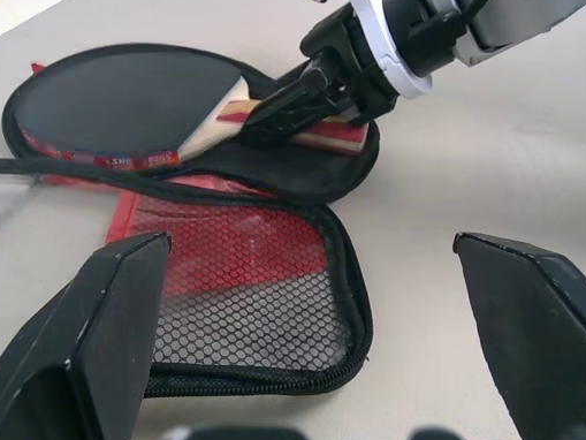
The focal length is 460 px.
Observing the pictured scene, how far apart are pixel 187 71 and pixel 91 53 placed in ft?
0.340

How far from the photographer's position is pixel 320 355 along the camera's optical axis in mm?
193

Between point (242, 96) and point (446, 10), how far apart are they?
15.6 cm

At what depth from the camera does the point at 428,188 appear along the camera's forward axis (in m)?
0.291

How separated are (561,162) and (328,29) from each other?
18.4 centimetres

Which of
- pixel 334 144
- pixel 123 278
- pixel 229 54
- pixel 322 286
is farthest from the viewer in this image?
pixel 229 54

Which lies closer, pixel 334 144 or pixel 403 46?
pixel 403 46

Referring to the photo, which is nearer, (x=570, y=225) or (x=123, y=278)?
(x=123, y=278)

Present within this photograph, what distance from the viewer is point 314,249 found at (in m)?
0.239

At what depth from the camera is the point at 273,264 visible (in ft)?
0.757

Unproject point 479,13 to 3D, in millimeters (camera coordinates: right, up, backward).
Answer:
(90, 100, -218)

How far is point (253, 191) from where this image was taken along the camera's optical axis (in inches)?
10.24

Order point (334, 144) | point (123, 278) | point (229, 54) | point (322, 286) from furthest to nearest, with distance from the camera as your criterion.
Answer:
point (229, 54) → point (334, 144) → point (322, 286) → point (123, 278)

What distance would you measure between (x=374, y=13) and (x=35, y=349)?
218 millimetres

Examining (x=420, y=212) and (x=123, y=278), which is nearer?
(x=123, y=278)

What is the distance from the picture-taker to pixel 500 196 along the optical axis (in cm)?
28.5

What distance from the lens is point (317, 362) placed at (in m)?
0.191

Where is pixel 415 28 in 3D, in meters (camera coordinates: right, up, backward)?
(0.061, 0.096, -0.226)

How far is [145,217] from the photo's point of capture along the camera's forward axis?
249mm

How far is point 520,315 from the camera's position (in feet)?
0.261

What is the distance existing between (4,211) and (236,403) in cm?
19.7

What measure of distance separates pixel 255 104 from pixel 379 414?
8.18 inches

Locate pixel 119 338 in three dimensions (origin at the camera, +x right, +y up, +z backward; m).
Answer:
(-0.027, -0.019, -0.070)
